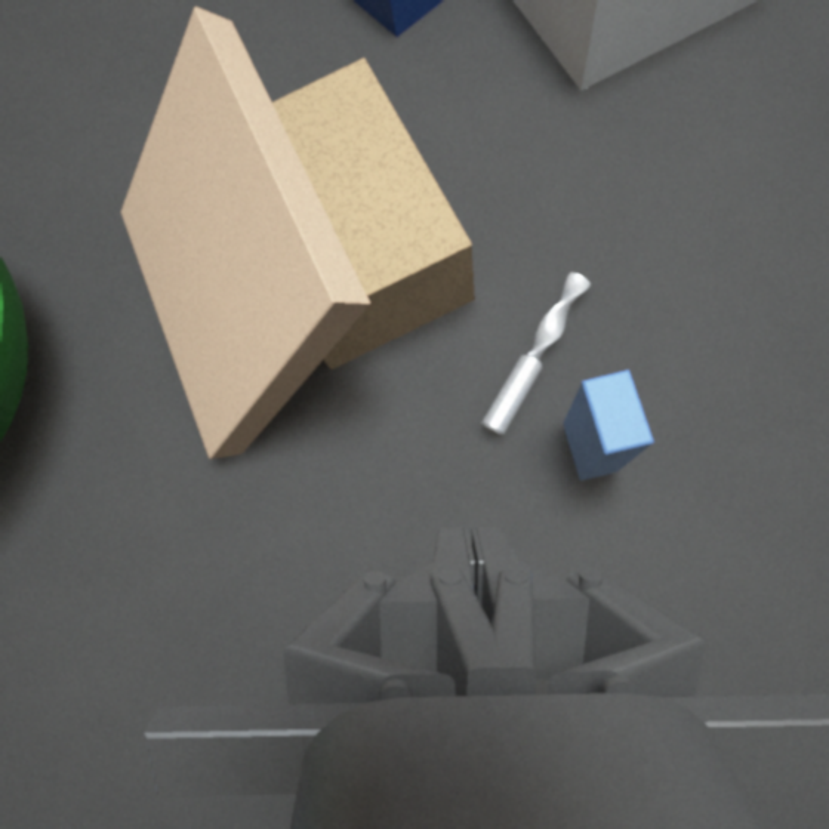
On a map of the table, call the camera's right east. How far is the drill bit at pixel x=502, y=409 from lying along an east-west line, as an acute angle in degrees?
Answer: 59°
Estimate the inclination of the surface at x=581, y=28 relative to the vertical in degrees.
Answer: 0°
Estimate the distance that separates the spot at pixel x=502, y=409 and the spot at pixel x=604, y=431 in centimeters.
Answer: 6.2 centimeters
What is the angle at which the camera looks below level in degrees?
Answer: 73°
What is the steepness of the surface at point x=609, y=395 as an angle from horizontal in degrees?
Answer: 0°
